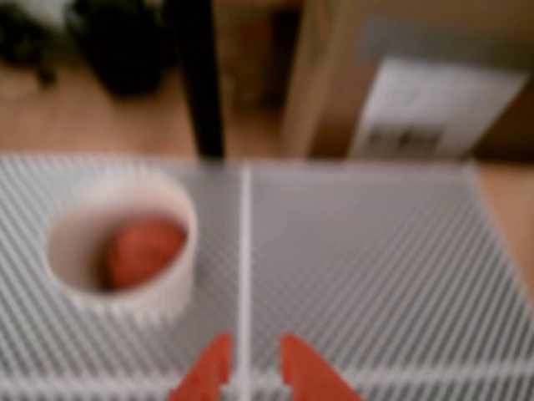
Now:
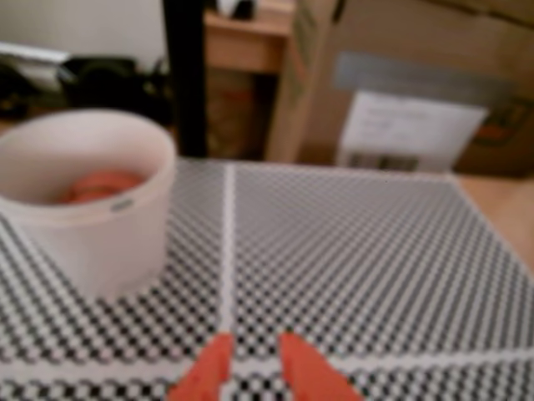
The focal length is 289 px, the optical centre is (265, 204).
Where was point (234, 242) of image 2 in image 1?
[250, 254]
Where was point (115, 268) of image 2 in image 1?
[154, 297]
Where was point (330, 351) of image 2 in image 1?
[330, 356]
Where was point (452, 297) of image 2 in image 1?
[443, 310]
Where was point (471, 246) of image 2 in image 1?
[471, 257]
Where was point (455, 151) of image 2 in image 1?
[483, 122]
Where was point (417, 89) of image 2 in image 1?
[450, 57]
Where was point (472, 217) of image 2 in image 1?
[479, 224]
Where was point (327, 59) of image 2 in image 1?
[353, 23]
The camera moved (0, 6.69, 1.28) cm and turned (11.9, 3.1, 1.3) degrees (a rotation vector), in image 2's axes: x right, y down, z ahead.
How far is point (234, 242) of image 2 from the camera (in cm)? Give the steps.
Same point in image 1: (250, 254)
Lens distortion: small
Corrected for the turn = (250, 254) rotated by (-11.9, -3.1, -1.3) degrees = (235, 320)
Disparity in y = 320 − 242 = 78 px
Pixels from centre = 320 − 204 = 116 px
Depth = (focal length × move down − pixels from centre × move ahead) ÷ disparity = (289 × 6.69 − 116 × 1.28) ÷ 78 = (1933.41 − 148.48) ÷ 78 = 1784.93 ÷ 78 = 22.9 cm
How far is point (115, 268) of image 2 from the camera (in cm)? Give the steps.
Same point in image 1: (154, 297)
Lens distortion: small
Corrected for the turn = (154, 297) rotated by (-11.9, -3.1, -1.3) degrees = (127, 376)
Disparity in y = 376 − 268 = 108 px
Pixels from centre = 376 − 204 = 172 px
Depth = (focal length × move down − pixels from centre × move ahead) ÷ disparity = (289 × 6.69 − 172 × 1.28) ÷ 108 = (1933.41 − 220.16) ÷ 108 = 1713.25 ÷ 108 = 15.9 cm
